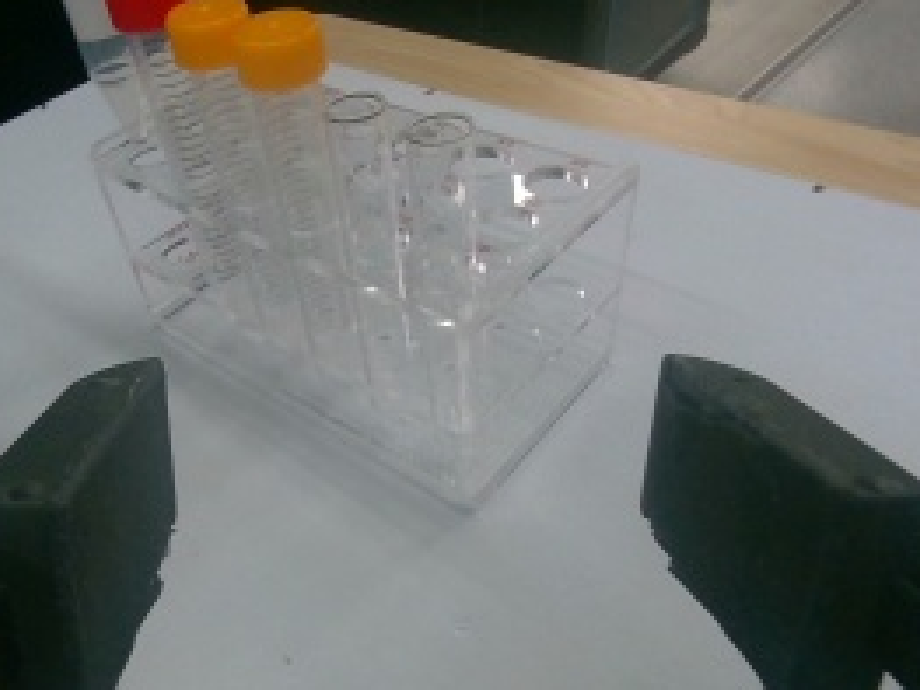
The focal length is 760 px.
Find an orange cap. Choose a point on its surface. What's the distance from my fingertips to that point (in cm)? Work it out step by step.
Where the fingertips would meet: at (416, 460), depth ≈ 11.2 cm
Orange cap: at (278, 40), depth ≈ 16.9 cm
Forward = object depth − fingertip depth = 16.9 − 11.2 = 5.7 cm
Right of the fingertips ≈ -2.6 cm
Down from the fingertips ≈ -9.0 cm
Straight-line distance = √(forward² + right² + down²) = √(5.7² + (-2.6)² + (-9.0)²) = 11.0 cm
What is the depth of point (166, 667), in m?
0.200
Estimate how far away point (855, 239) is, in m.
0.287
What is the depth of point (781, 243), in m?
0.291
